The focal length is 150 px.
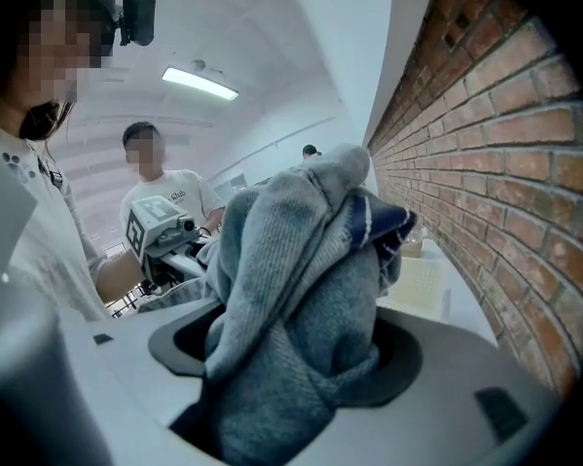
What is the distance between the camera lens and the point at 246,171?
3.112m

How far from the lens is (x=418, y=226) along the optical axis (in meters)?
0.745

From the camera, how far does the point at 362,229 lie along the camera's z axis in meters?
0.068

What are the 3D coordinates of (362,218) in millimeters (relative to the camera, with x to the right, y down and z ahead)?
(35, -7, 69)

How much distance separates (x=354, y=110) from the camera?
1118mm

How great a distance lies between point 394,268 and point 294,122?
9.985 ft

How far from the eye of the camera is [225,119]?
268.3 cm

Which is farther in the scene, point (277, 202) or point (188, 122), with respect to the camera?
point (188, 122)

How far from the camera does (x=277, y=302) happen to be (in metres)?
0.061

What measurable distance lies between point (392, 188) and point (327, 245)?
1.557 m

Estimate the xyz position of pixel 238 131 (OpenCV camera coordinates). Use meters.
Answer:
(-1.143, -2.243, 2.742)

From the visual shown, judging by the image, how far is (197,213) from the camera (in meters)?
0.662

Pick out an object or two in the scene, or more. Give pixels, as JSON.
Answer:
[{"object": "fabric", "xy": [300, 302]}]

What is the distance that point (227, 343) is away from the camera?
57 mm

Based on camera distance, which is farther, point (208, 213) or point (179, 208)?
point (208, 213)

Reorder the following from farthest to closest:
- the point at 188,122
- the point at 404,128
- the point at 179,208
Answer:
the point at 188,122
the point at 404,128
the point at 179,208

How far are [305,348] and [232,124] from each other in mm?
3885

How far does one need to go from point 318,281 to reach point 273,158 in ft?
10.267
